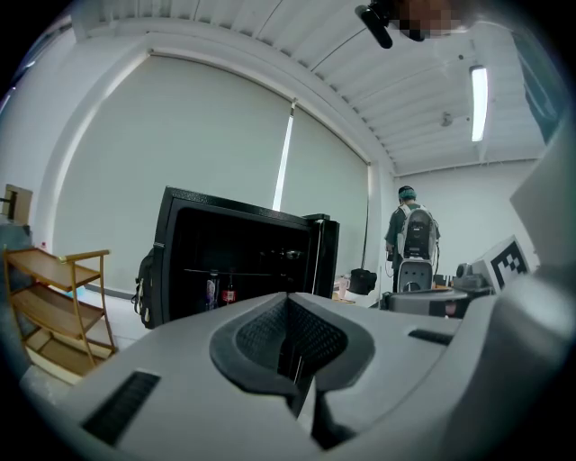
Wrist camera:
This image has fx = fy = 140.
**Question:** How far away from the viewer does the spot at pixel (171,243) sit, in m? Just the number.
**Answer:** 0.21

**Question:** Could you estimate how far the spot at pixel (365,190) is from the camera, in m? Just the number.
**Answer:** 2.17

**Question:** I want to know how far the spot at pixel (364,205) is from the spot at pixel (171,243). Report lengths in m. Just the number.
**Answer:** 2.50

**Question:** Does the gap between the lens and the spot at pixel (364,205) exceed 1.2 m? Return a boolean.
**Answer:** true

**Question:** Depth check: which is nearer the camera, the spot at pixel (276,203) or the spot at pixel (355,212)?
**Answer:** spot at pixel (276,203)

**Question:** Of the two, the spot at pixel (194,119) and the spot at pixel (333,108), which one is farther back?
**Answer:** spot at pixel (333,108)

**Question:** Now find how far the spot at pixel (355,212) is from the spot at pixel (276,203). Report lengths in m. Just the number.
**Answer:** 1.37

